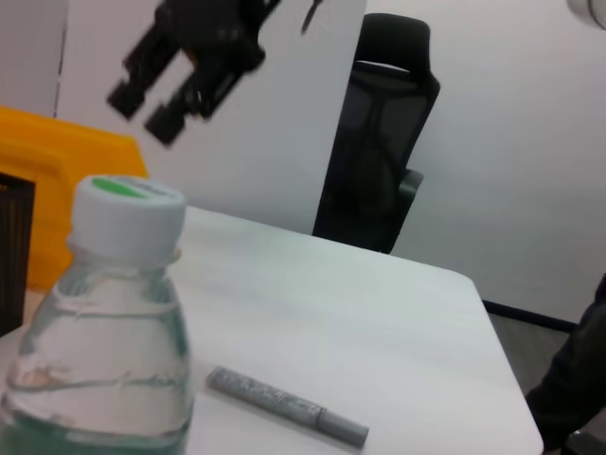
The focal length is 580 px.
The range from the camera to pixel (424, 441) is 39 cm.
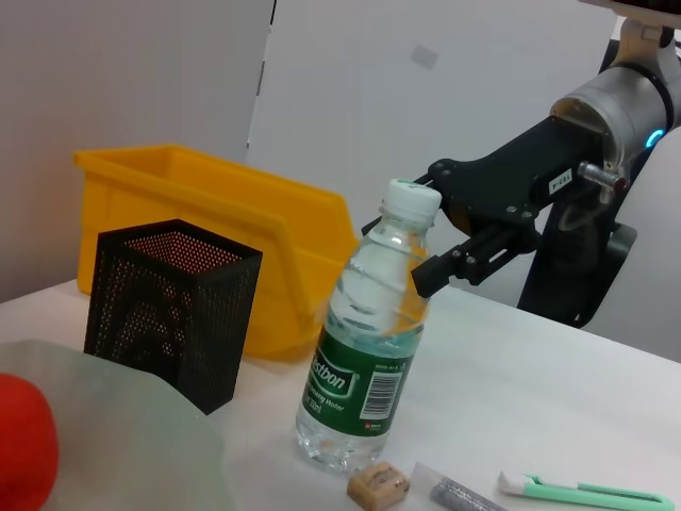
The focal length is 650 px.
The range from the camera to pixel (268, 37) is 84 cm.
